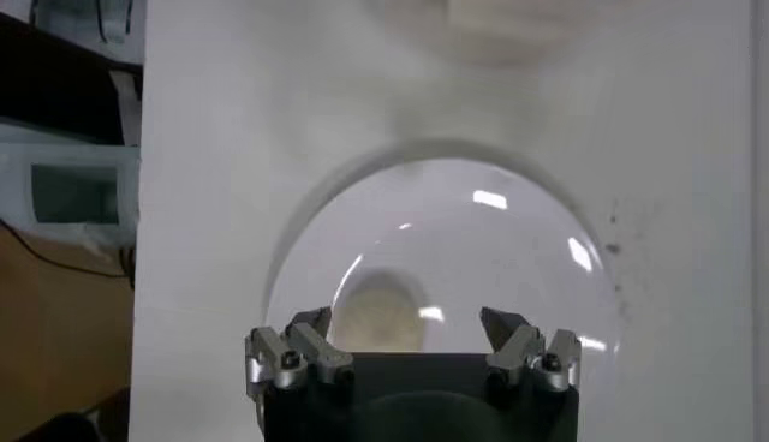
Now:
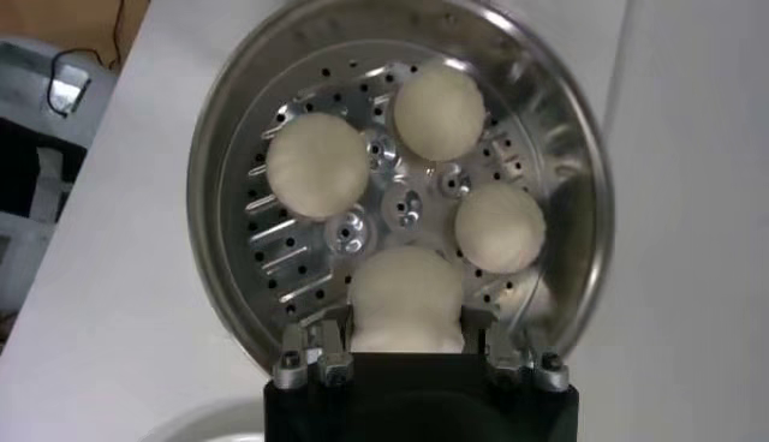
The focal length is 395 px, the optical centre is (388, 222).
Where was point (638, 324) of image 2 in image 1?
out of view
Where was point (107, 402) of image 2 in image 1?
[252, 155]
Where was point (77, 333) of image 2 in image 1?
[195, 85]
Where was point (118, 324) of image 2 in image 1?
[234, 68]
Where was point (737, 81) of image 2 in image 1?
out of view
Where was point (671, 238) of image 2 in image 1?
out of view
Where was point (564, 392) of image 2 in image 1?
on the gripper
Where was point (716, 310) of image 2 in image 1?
out of view
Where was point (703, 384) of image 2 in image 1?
out of view
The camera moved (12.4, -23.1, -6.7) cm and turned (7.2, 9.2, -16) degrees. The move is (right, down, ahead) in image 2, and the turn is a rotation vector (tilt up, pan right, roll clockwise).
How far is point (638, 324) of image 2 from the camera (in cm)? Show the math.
Same point in image 1: out of view, so can't triangulate
Depth by eye: about 44.1 cm
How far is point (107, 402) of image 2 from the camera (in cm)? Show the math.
Same point in image 1: (252, 155)
Lens distortion: small
Corrected for the turn = (252, 155) rotated by (-7.2, -9.2, 16) degrees = (199, 157)
Parallax in y = 157 - 402 = -245 px
Pixels from centre = 157 - 222 = -65 px
Depth = (focal length * move down - pixels from centre * move ahead) / parallax = (395 * (-23.1) - (-65) * (-6.7)) / (-245) = (-9124.5 - 435.5) / (-245) = -9560 / (-245) = 39.0 cm
